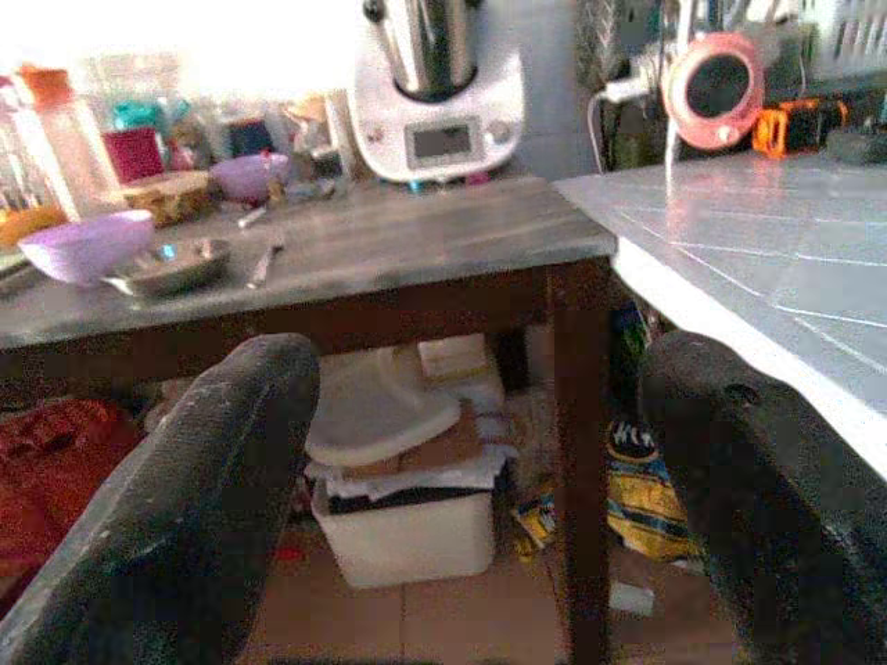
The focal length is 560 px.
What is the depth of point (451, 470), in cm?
96.7
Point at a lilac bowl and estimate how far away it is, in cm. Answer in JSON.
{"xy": [60, 256], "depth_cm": 61.1}
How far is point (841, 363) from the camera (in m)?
0.306
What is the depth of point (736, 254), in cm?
46.9
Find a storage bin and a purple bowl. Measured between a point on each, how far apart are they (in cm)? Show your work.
Storage bin: at (438, 539), depth ≈ 101.4 cm
Purple bowl: at (244, 176), depth ≈ 96.5 cm
Offset across the image ≈ 72.7 cm
Depth offset = 101.4 − 96.5 = 4.9 cm
Distance = √(offset across the image² + depth offset²) = √(72.7² + 4.9²) = 72.9 cm
